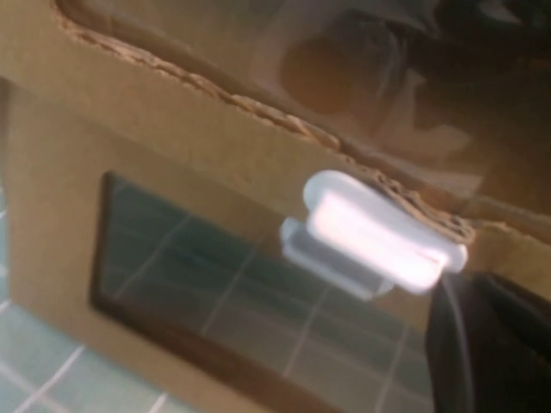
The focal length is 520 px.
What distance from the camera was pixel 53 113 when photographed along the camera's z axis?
7.20 inches

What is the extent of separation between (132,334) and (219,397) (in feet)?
0.163

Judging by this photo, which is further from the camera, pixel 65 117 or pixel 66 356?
pixel 66 356

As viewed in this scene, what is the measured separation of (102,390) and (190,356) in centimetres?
5.4

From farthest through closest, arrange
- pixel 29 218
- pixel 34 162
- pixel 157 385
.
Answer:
pixel 157 385, pixel 29 218, pixel 34 162

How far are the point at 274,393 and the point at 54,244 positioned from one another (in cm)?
11.5

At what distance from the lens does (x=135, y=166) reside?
0.180 metres

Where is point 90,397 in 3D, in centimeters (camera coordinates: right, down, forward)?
(-8.5, 8.7, 25.1)

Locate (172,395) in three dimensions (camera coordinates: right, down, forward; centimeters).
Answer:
(-4.6, 8.7, 25.6)

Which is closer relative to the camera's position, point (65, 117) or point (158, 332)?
point (65, 117)

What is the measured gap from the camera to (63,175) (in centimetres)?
19.9

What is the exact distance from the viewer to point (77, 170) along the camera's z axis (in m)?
0.194

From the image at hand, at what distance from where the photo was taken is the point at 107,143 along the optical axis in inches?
7.07

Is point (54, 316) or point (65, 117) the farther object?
point (54, 316)

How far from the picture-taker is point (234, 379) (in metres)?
0.231

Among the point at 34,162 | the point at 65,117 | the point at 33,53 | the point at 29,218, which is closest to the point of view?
the point at 33,53

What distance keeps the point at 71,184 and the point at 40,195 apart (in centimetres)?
2.1

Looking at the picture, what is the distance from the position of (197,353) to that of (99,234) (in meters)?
0.070

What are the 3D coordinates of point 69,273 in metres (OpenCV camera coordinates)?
(-0.089, 0.025, 0.234)

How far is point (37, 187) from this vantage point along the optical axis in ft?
0.689

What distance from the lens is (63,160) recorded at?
0.638ft

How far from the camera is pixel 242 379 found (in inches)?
9.08

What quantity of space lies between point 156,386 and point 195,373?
0.035m
